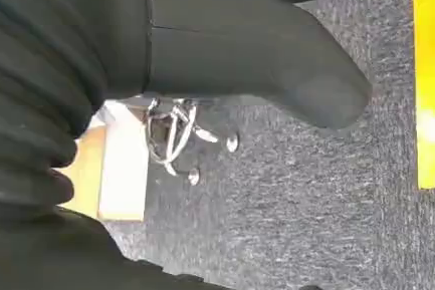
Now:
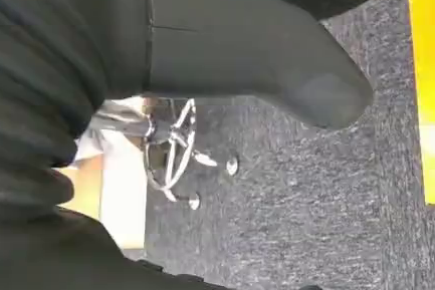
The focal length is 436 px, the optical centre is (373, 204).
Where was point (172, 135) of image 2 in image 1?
[174, 110]
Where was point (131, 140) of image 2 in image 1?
[133, 113]
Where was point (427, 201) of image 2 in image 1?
[420, 185]
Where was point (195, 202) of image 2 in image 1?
[195, 177]
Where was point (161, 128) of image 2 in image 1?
[163, 103]
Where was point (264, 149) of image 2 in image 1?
[264, 127]
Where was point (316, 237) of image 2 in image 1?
[311, 216]
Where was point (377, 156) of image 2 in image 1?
[373, 139]
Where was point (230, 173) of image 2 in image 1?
[230, 149]
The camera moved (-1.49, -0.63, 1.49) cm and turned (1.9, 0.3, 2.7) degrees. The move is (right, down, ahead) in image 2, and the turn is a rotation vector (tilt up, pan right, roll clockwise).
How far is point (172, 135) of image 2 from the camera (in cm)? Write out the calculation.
Match in image 1: (174, 110)
Lens distortion: small
Corrected for the turn = (174, 110) rotated by (-1.9, -0.3, -2.7) degrees = (169, 134)
Disparity in x = 169 − 172 = -3 px, too small to triangulate
Estimated depth ≈ 115.4 cm
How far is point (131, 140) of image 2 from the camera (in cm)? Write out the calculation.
Match in image 1: (133, 113)
Lens distortion: small
Corrected for the turn = (133, 113) rotated by (-1.9, -0.3, -2.7) degrees = (128, 139)
Disparity in x = 128 − 131 = -3 px, too small to triangulate
Estimated depth ≈ 122.8 cm
